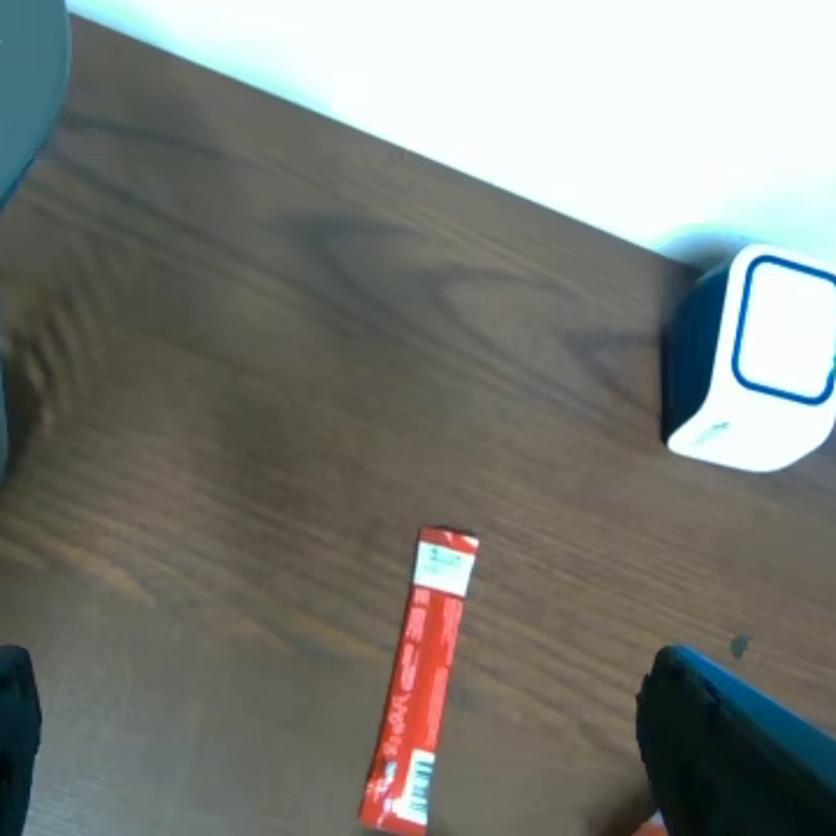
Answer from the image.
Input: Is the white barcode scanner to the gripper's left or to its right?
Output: Right.
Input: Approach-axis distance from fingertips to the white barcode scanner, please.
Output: 0.360m.
